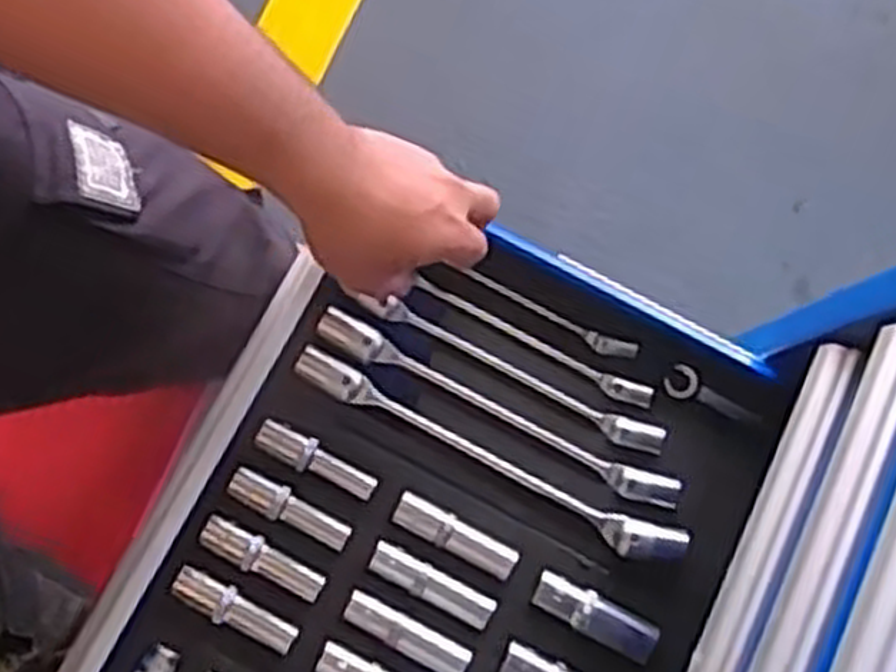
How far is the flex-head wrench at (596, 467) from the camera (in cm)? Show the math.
Edge pixels: (319, 323), (677, 502)
Physical size parallel to the image plane ~ 24.8 cm
Size in the image = sqrt((677 - 319)**2 + (502 - 323)**2) = 400 px
Focal length ~ 1070 px
Depth = focal length * physical size / size in the image = 1070 * 24.8 / 400 = 66.3 cm
